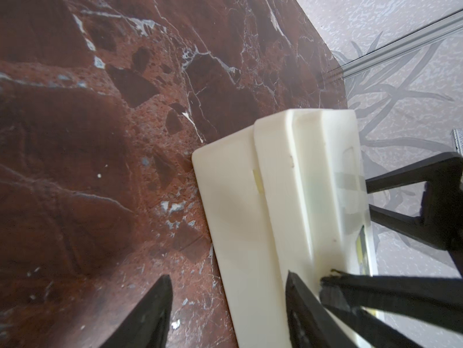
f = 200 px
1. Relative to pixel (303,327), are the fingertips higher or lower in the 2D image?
higher
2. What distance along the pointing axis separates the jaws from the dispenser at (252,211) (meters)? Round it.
0.03 meters
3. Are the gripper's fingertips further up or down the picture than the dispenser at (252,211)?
down
